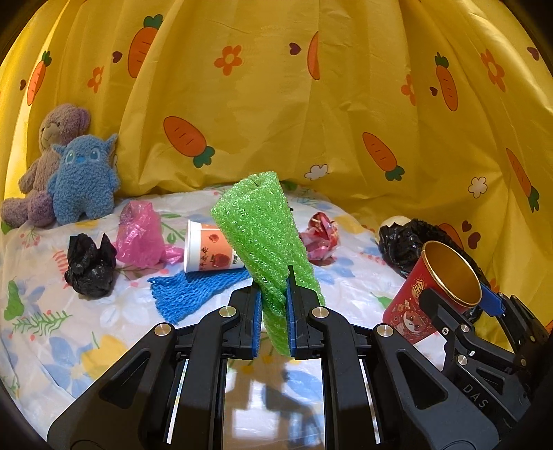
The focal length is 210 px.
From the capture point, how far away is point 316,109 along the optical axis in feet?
1.407

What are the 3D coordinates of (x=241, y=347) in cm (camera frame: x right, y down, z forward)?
(-1.1, 4.4, 6.2)

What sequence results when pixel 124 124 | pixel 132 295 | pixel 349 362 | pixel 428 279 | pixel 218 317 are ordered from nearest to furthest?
pixel 349 362, pixel 218 317, pixel 428 279, pixel 132 295, pixel 124 124

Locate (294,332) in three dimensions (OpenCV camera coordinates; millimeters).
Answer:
(7, 41, 69)

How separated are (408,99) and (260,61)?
375 millimetres

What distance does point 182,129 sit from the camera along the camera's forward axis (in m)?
0.461

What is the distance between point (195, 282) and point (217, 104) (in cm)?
40.9

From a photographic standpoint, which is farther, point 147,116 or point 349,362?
point 147,116

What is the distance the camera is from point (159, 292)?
226mm

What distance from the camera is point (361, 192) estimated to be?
0.646 meters

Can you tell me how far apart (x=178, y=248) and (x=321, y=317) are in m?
0.283

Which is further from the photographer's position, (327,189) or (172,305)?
(327,189)

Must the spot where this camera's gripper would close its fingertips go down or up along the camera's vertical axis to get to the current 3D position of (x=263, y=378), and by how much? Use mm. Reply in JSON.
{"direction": "down", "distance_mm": 117}

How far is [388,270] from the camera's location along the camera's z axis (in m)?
0.348

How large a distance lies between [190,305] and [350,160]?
55.8 centimetres

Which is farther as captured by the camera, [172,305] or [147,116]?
[147,116]

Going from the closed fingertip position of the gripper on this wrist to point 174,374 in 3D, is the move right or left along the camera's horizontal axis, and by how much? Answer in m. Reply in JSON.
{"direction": "left", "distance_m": 0.034}

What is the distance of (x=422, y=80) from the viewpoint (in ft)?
1.327

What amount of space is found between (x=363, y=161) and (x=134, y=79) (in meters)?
0.690

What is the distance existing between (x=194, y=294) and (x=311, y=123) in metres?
0.419

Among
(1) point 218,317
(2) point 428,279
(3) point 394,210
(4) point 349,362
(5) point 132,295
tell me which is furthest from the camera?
(3) point 394,210

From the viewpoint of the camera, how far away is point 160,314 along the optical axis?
203mm

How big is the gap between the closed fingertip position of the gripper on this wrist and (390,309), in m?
0.120

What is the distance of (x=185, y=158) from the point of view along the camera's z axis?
50.0cm

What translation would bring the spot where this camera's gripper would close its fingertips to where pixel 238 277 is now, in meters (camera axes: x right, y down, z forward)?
(-0.049, 0.042, 0.148)

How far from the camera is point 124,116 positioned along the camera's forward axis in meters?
0.336

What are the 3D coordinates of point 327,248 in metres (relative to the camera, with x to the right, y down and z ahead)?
(0.086, 0.044, 0.327)
